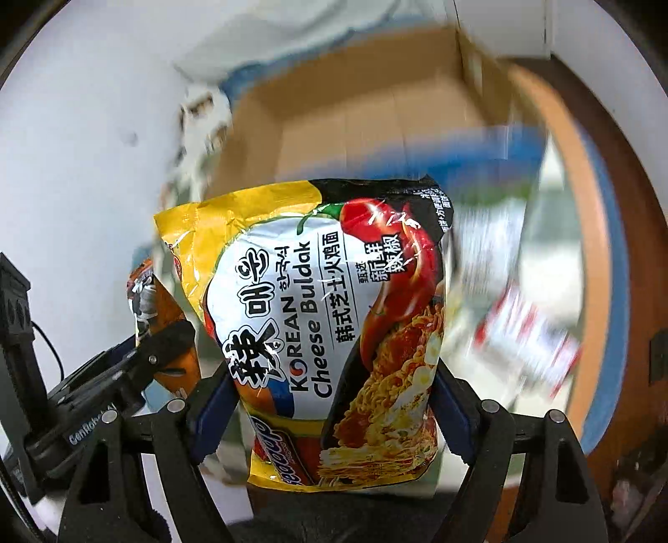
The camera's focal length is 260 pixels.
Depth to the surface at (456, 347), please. 16.9 centimeters
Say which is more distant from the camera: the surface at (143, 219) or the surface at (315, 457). the surface at (143, 219)
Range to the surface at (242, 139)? 32.1 centimeters
